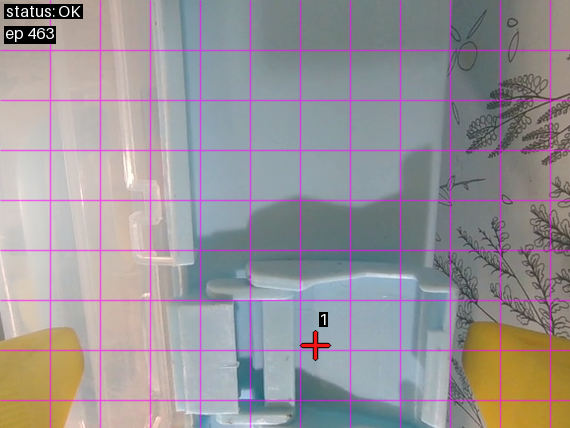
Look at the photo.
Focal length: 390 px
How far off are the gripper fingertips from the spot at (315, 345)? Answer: Approximately 12 millimetres
